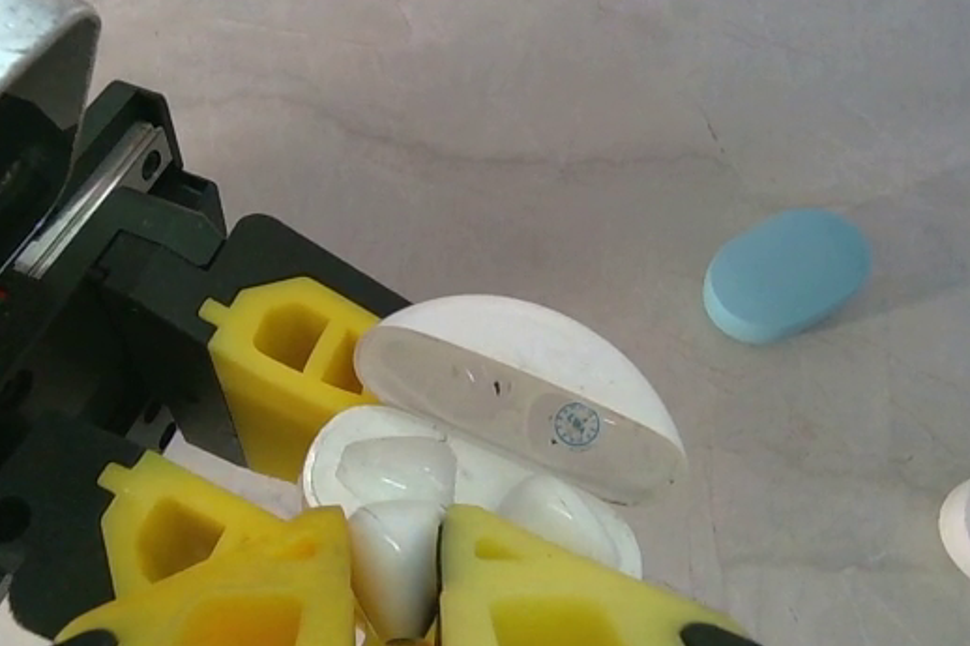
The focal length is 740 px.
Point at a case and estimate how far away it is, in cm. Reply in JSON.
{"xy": [356, 469], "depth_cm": 9.8}
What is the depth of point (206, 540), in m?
0.10
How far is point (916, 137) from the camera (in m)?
0.31
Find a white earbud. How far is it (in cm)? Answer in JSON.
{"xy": [397, 562], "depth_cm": 8.2}
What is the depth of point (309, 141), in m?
0.38
